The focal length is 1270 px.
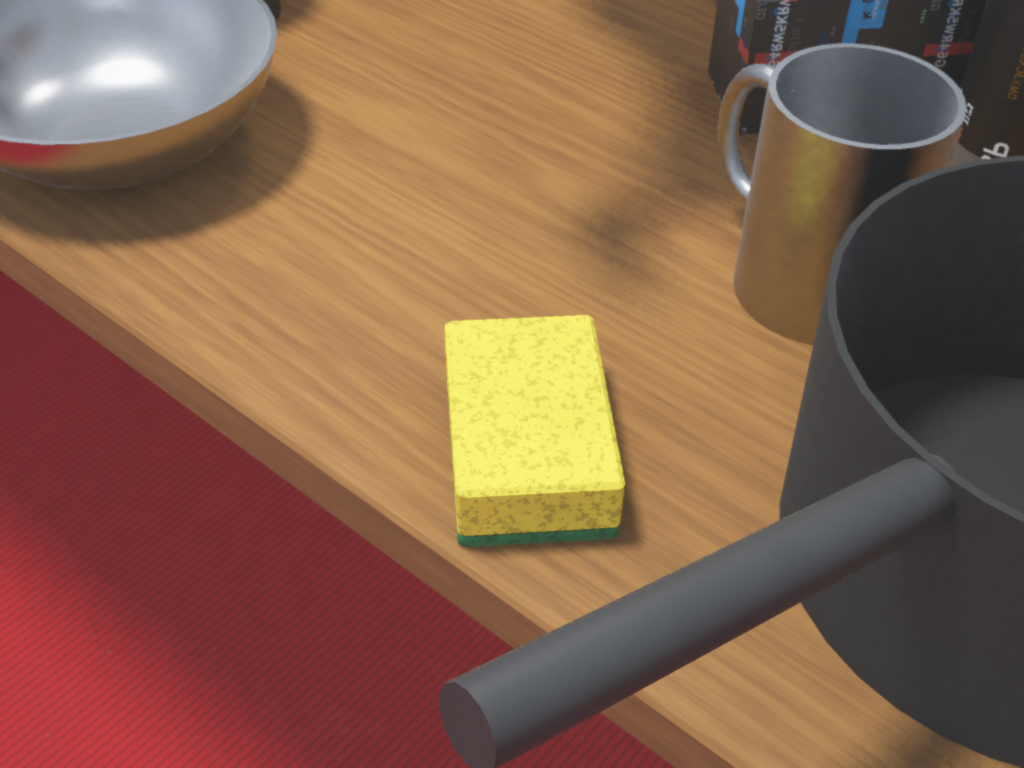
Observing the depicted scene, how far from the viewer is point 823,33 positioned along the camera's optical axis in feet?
2.147

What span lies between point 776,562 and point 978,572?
0.087m

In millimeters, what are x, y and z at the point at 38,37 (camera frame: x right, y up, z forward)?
(-261, 191, 697)

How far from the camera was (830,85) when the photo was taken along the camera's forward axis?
566 mm

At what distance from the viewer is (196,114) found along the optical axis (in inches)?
23.38

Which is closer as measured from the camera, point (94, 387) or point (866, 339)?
point (866, 339)

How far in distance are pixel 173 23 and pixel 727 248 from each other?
0.337m

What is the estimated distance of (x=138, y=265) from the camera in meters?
0.607

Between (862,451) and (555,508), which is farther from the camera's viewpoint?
(555,508)

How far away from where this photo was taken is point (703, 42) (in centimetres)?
76.3

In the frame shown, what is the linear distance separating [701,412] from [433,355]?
0.121 meters

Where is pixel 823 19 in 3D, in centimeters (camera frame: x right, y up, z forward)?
(16.0, 18.7, 64.9)

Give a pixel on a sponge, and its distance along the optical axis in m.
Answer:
(531, 432), 0.489 m

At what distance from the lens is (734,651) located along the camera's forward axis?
458 millimetres

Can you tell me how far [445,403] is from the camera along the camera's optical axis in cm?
54.4

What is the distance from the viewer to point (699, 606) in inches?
12.28

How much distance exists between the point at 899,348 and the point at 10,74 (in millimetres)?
484

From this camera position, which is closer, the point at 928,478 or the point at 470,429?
the point at 928,478
